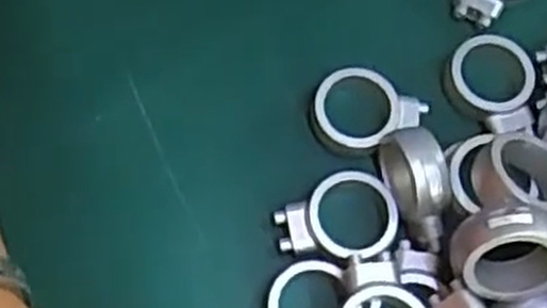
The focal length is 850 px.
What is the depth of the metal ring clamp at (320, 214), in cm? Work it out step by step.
Edge pixels: (273, 217), (399, 217)
Actual size: about 3.6 cm
Size in the image = 399 - 273 = 126 px
Distance = focal length * actual size / size in the image = 850 * 3.6 / 126 = 24.3 cm
